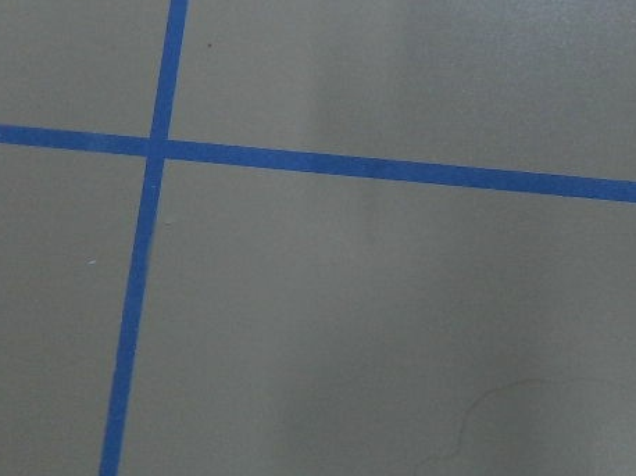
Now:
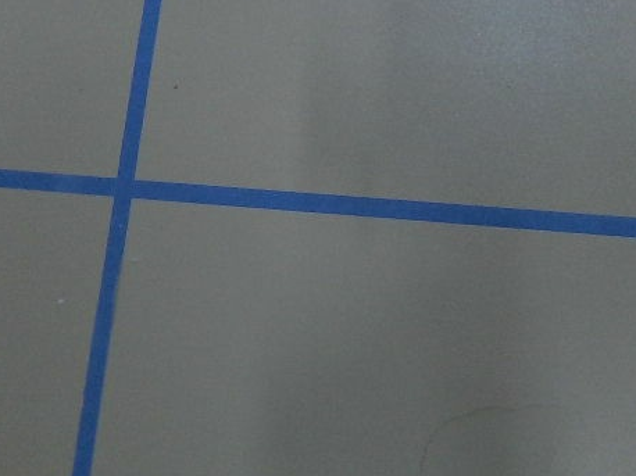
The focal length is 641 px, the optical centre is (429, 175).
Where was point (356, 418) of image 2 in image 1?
[389, 382]
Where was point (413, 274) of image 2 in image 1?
[448, 239]
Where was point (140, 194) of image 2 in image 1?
[174, 155]
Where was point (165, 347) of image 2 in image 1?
[198, 308]
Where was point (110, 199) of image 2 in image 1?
[143, 159]
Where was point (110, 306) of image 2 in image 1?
[143, 266]
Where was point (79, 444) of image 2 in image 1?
[112, 403]
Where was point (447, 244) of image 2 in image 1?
[484, 210]
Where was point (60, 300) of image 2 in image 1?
[93, 260]
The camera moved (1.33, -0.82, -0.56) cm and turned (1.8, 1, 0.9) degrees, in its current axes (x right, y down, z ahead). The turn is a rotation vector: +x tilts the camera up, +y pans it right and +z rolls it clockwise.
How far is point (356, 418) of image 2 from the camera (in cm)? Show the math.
In image 1: (389, 382)
Lens distortion: small
Without the rotation = (389, 382) rotated by (-1.8, -1, -0.9) degrees = (381, 405)
Shift in x = 381 − 356 = 25 px
Pixels from centre = 381 − 429 = -48 px
Depth = (focal length × move right − pixels from centre × move ahead) ÷ shift = (641 × 1.33 − (-48) × (-0.56)) ÷ 25 = (852.53 − 26.88) ÷ 25 = 825.65 ÷ 25 = 33.0 cm
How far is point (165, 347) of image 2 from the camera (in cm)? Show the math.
In image 1: (198, 308)
Lens distortion: small
Without the rotation = (198, 308) rotated by (-1.8, -1, -0.9) degrees = (186, 334)
Shift in x = 186 − 165 = 21 px
Pixels from centre = 186 − 429 = -243 px
Depth = (focal length × move right − pixels from centre × move ahead) ÷ shift = (641 × 1.33 − (-243) × (-0.56)) ÷ 21 = (852.53 − 136.08) ÷ 21 = 716.45 ÷ 21 = 34.1 cm
